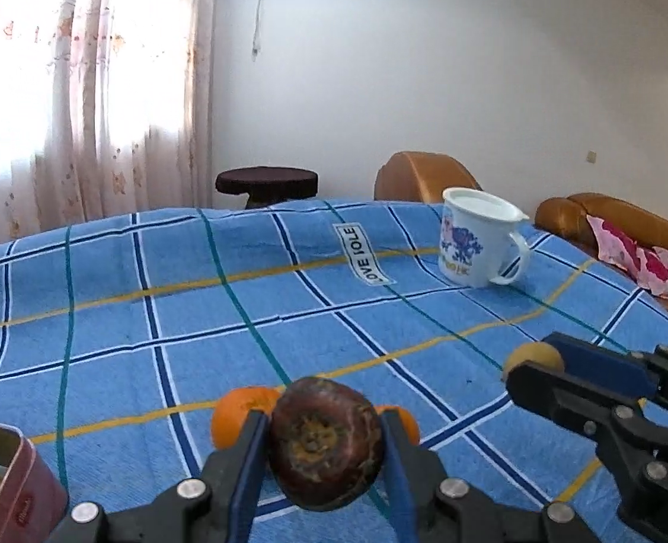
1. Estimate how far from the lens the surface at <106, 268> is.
12.0 in from the camera.
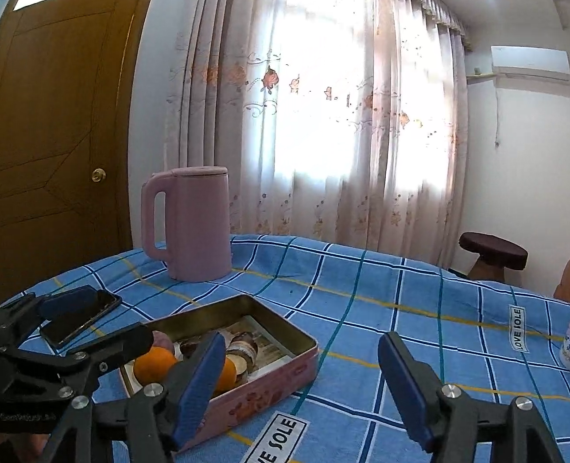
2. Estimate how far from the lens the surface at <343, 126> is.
54.4 in from the camera.
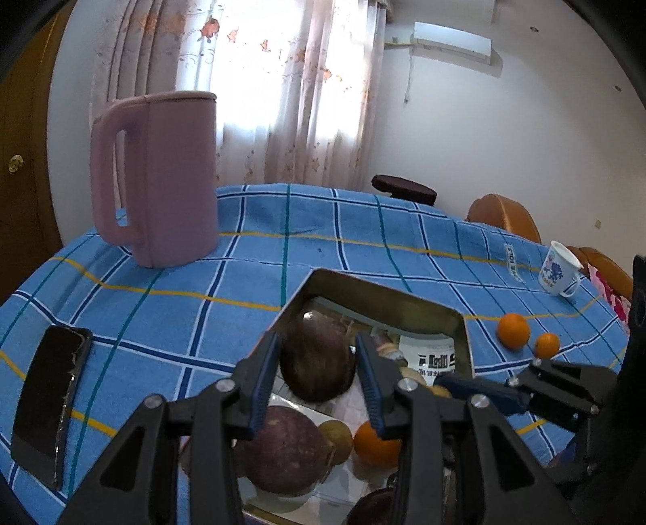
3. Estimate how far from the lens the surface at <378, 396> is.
2.9 in from the camera.
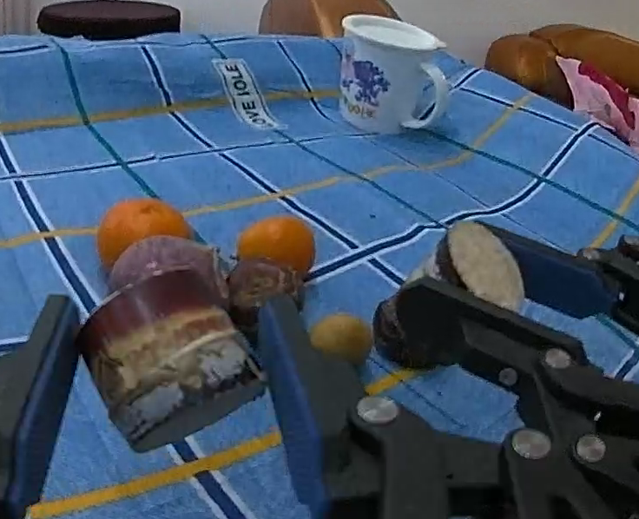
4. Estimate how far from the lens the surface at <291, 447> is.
3.6 in from the camera.
